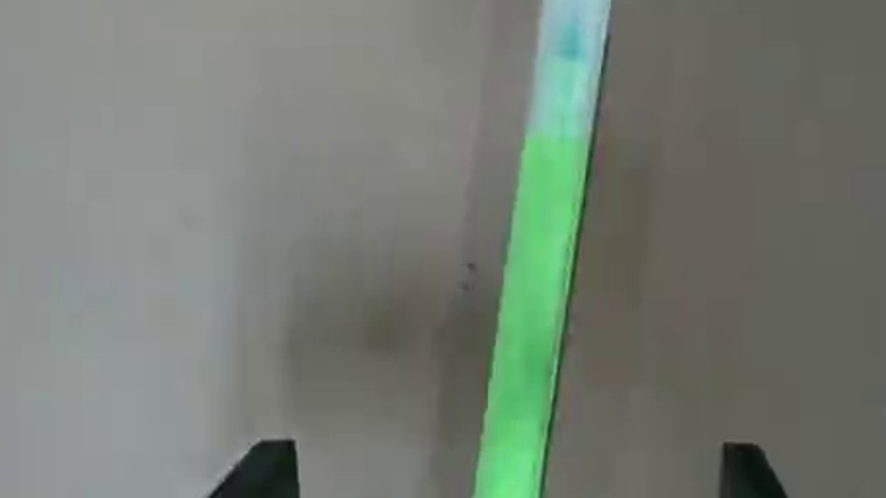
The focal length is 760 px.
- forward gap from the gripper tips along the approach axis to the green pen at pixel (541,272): 0.7 in
